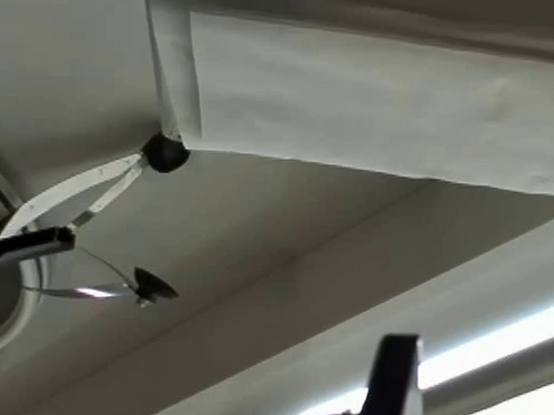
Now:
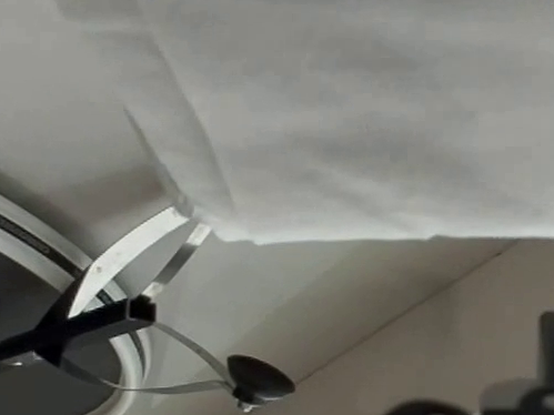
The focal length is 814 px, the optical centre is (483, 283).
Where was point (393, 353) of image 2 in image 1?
[247, 307]
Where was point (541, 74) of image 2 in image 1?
[343, 86]
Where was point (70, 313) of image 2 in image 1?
[0, 237]
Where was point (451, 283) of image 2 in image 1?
[298, 257]
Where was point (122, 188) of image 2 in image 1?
[63, 149]
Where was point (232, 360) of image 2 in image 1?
[137, 270]
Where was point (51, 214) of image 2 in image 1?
[0, 162]
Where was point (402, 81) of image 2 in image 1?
[287, 80]
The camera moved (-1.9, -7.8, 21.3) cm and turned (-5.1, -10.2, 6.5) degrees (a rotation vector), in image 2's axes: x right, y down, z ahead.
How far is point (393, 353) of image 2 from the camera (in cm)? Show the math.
Match in image 1: (247, 307)
Lens distortion: small
Without the rotation = (247, 307) rotated by (5.1, 10.2, -6.5) degrees = (398, 252)
Parallax in y = 252 - 353 = -101 px
Pixels from centre = 252 - 283 = -31 px
Depth = (focal length * move down - pixels from centre * move ahead) / parallax = (814 * (-7.8) - (-31) * 21.3) / (-101) = (-6349.2 - (-660.3)) / (-101) = -5688.9 / (-101) = 56.3 cm
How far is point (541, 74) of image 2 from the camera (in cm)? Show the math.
Match in image 1: (343, 86)
Lens distortion: small
Without the rotation = (343, 86) rotated by (5.1, 10.2, -6.5) degrees = (462, 21)
Parallax in x = 462 - 541 = -79 px
Pixels from centre = 462 - 483 = -21 px
Depth = (focal length * move right - pixels from centre * move ahead) / parallax = (814 * (-1.9) - (-21) * 21.3) / (-79) = (-1546.6 - (-447.3)) / (-79) = -1099.3 / (-79) = 13.9 cm
